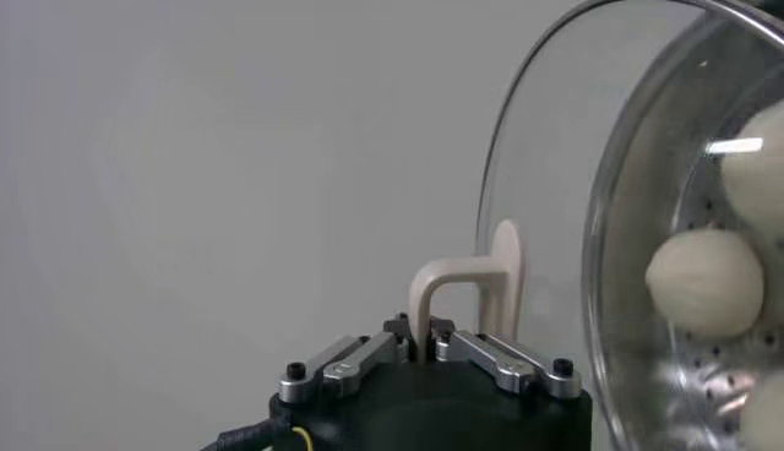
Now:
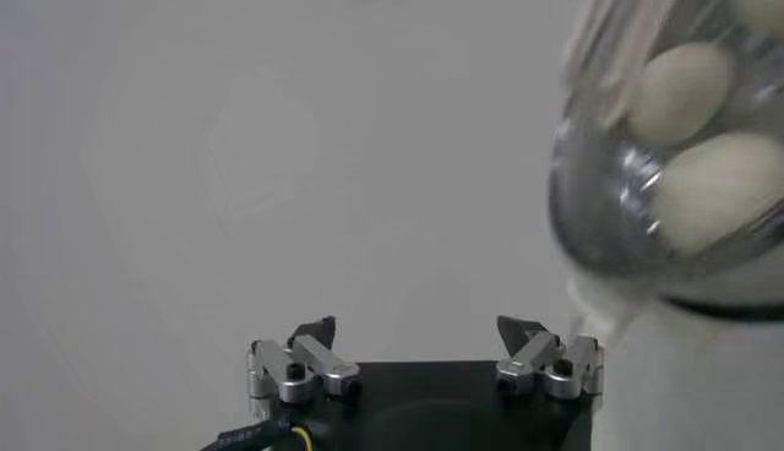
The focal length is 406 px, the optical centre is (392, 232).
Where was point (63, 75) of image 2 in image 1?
[78, 317]
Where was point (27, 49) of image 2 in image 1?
[45, 301]
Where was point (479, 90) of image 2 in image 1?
[490, 240]
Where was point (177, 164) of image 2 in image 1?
[198, 380]
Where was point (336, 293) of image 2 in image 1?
out of view
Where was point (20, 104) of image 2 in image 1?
[40, 354]
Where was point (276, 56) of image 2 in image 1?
[279, 254]
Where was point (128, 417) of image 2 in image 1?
out of view
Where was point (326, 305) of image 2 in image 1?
out of view
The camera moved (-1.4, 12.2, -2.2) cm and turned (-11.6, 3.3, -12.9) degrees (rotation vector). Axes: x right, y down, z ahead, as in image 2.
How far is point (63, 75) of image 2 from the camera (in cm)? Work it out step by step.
Match in image 1: (78, 317)
Lens distortion: small
Corrected for the turn = (78, 317) rotated by (11.6, -3.3, 12.9) degrees = (38, 159)
Shift in y = 159 - 75 = 84 px
Pixels from centre = 159 - 232 = -73 px
Depth = (focal length · move down - pixels from centre · move ahead) / shift = (406 · 12.2 - (-73) · (-2.2)) / 84 = (4953.2 - 160.6) / 84 = 4792.6 / 84 = 57.1 cm
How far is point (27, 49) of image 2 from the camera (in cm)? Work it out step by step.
Match in image 1: (45, 301)
Lens distortion: small
Corrected for the turn = (45, 301) rotated by (11.6, -3.3, 12.9) degrees = (3, 134)
Shift in y = 134 - 49 = 85 px
Pixels from centre = 134 - 232 = -98 px
Depth = (focal length · move down - pixels from centre · move ahead) / shift = (406 · 12.2 - (-98) · (-2.2)) / 85 = (4953.2 - 215.6) / 85 = 4737.6 / 85 = 55.7 cm
